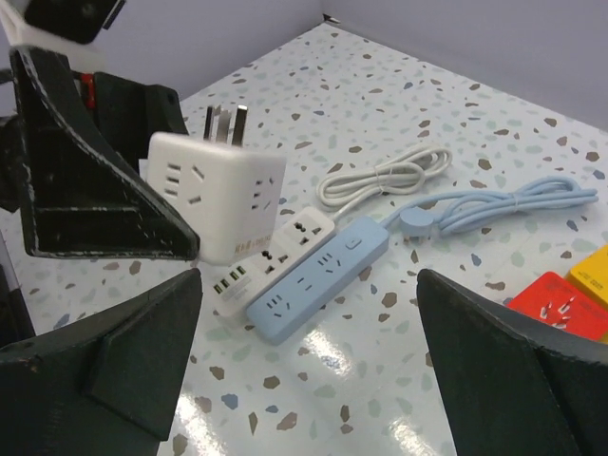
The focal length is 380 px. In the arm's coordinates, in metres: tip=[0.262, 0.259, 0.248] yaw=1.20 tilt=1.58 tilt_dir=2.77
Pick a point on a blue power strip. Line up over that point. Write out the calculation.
Blue power strip: at (292, 301)
Where the gripper would land: (351, 424)
Gap right in the picture ≈ -0.051 m
Gap up in the picture ≈ 0.108 m
Picture right, in the arm's axes = (cos(yaw), sin(yaw)) = (cos(1.20), sin(1.20)) = (0.362, 0.932)
Picture up, in the arm's axes = (-sin(yaw), cos(yaw)) = (-0.932, 0.362)
Move = gap right × picture right + gap up × picture up = -0.051 × (0.362, 0.932) + 0.108 × (-0.932, 0.362) = (-0.119, -0.008) m
New position = tip + move = (0.262, 0.259) + (-0.119, -0.008) = (0.143, 0.251) m
Length of the move = √((-0.119)² + (-0.008)²) = 0.119 m
Already lined up (within 0.02 m)? 0.119 ≥ 0.02, so no
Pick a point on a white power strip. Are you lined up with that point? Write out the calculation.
White power strip: at (241, 282)
Where the gripper would land: (351, 424)
Gap right in the picture ≈ -0.105 m
Gap up in the picture ≈ 0.132 m
Picture right, in the arm's axes = (cos(yaw), sin(yaw)) = (cos(1.20), sin(1.20)) = (0.362, 0.932)
Picture up, in the arm's axes = (-sin(yaw), cos(yaw)) = (-0.932, 0.362)
Move = gap right × picture right + gap up × picture up = -0.105 × (0.362, 0.932) + 0.132 × (-0.932, 0.362) = (-0.161, -0.050) m
New position = tip + move = (0.262, 0.259) + (-0.161, -0.050) = (0.101, 0.209) m
Length of the move = √((-0.161)² + (-0.050)²) = 0.169 m
Lined up (within 0.02 m)? 0.169 ≥ 0.02, so no
